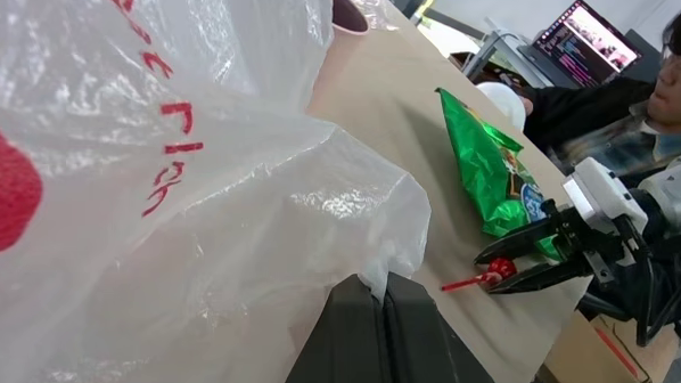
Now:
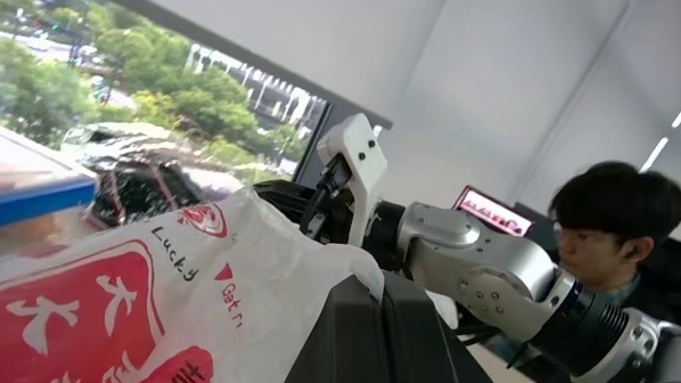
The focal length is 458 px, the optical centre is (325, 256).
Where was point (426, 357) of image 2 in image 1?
on the gripper
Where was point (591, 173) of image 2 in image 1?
out of view
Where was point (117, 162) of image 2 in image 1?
out of view
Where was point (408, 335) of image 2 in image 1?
on the gripper
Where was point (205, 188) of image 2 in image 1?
out of view
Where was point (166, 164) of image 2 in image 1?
out of view
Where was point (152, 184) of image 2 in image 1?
out of view
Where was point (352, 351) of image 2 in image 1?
on the gripper
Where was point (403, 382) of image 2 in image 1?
on the gripper
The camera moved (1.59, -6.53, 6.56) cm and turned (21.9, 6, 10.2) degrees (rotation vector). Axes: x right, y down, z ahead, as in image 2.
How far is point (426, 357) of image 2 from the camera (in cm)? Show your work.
Match in image 1: it moves with the camera, so can't triangulate
Estimated depth ≈ 6.6 cm
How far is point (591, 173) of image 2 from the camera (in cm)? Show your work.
Match in image 1: out of view, so can't triangulate
Estimated depth ≈ 92.0 cm
